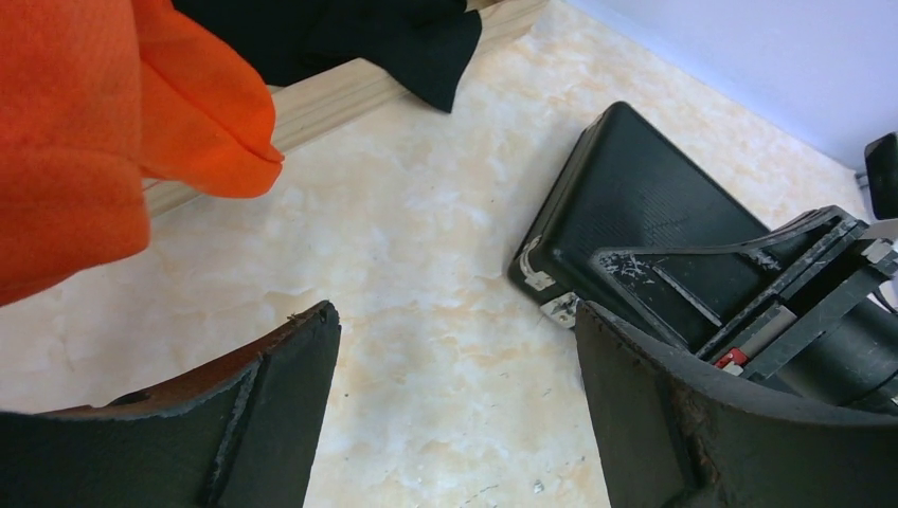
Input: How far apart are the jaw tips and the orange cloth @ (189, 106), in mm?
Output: 111
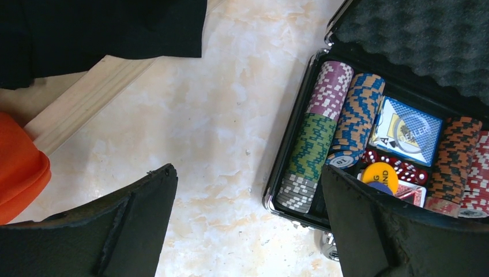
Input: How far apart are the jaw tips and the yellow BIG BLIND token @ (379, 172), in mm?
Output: 223
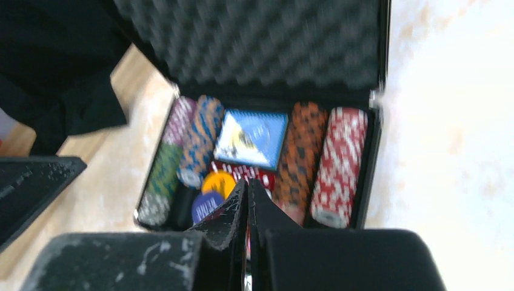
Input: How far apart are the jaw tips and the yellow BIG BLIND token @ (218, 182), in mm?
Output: 185
